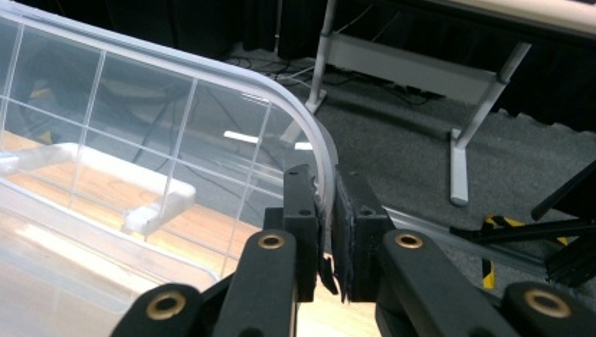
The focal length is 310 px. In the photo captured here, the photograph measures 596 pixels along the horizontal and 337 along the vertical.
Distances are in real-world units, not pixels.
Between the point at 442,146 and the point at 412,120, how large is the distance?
0.22m

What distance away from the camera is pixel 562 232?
972 mm

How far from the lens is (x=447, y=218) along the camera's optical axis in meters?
1.24

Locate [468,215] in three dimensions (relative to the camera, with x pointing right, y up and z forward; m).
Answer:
(0.690, -0.189, 1.263)

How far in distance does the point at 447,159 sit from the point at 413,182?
0.858 ft

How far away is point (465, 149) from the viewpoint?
1.54 m

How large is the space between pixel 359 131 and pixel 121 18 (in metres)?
1.09

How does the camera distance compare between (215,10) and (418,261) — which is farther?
(215,10)

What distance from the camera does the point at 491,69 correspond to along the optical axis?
4.798ft

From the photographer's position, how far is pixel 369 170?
1.37 meters

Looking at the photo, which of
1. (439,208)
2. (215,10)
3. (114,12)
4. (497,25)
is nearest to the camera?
(497,25)

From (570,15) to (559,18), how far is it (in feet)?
0.17

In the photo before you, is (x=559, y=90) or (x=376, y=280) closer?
(x=376, y=280)

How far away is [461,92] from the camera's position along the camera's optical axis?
54.17 inches

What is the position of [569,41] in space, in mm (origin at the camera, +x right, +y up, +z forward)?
(598, 281, 689)

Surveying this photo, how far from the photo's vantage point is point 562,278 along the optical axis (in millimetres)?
1082

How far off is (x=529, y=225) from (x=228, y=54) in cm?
170.2

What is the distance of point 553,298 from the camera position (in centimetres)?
5.6

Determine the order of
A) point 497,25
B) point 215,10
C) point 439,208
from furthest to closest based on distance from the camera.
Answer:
point 215,10 > point 439,208 > point 497,25

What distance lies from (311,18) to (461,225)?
130.4cm

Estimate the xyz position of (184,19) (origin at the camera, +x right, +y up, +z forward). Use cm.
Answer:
(-49.4, 65.3, 136.1)

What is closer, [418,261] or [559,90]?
[418,261]

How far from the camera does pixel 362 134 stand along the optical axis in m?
1.53
